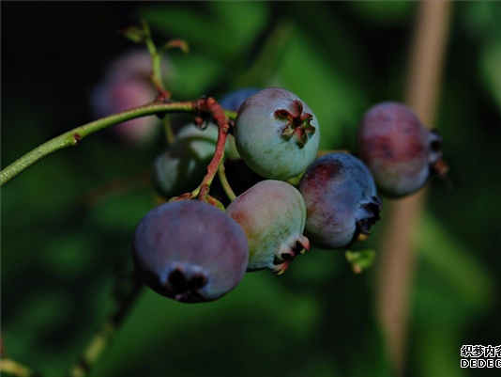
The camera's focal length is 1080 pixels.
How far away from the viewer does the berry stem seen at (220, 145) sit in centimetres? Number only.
13.5
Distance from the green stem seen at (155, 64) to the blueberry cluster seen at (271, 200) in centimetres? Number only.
3.5
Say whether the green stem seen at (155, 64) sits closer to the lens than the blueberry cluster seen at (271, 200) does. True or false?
False.
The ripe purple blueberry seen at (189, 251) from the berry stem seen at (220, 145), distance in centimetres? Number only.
1.6
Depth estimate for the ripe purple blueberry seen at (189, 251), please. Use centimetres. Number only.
12.6
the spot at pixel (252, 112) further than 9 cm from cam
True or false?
True.
